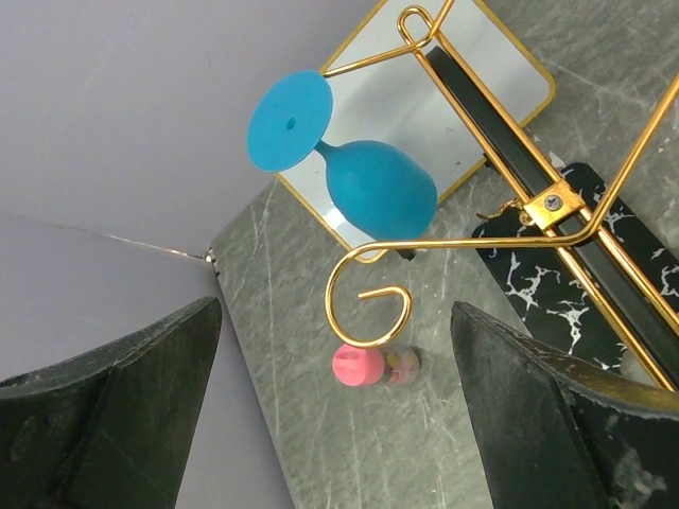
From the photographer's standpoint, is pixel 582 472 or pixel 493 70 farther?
pixel 493 70

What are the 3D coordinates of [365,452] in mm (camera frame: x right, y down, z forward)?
(33, 237, 503)

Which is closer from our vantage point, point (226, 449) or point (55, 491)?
point (55, 491)

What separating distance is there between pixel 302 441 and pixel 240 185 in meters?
0.41

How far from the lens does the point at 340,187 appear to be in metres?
0.34

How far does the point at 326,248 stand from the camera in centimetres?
60.6

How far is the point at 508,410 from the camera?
0.10m

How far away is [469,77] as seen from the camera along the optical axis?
0.733 feet

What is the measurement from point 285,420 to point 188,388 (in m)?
0.50

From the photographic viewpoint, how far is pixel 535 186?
190 millimetres

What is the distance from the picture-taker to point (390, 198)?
0.34 m

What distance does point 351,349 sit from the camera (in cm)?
40.5

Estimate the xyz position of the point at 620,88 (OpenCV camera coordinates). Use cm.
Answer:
(29.6, -17.8, 43.2)

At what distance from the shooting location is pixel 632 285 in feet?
0.53

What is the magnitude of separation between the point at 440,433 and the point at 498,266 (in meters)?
0.20

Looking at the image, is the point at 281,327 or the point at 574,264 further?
the point at 281,327

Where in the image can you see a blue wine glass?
[376, 188]

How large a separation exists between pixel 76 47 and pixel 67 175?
0.567 ft
